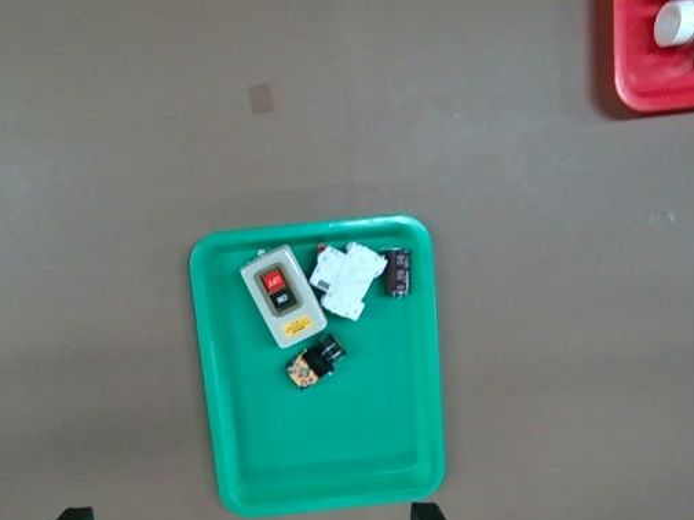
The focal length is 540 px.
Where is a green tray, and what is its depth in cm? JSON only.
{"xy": [357, 439], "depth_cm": 63.8}
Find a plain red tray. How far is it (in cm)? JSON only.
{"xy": [657, 80], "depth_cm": 58.2}
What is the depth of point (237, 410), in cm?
62.9
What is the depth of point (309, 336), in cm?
56.8
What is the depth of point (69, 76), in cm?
56.7
